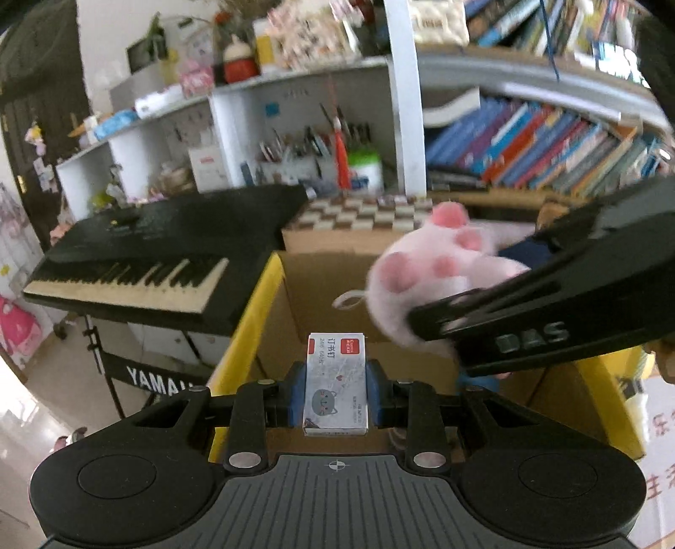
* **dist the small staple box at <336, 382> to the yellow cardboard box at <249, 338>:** 10.4 cm
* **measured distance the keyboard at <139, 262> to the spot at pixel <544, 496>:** 67.3 cm
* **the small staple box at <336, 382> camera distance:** 12.6 cm
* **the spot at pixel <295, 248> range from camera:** 49.7 cm
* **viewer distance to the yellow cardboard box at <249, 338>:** 21.0 cm
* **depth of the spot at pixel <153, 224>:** 62.1 cm
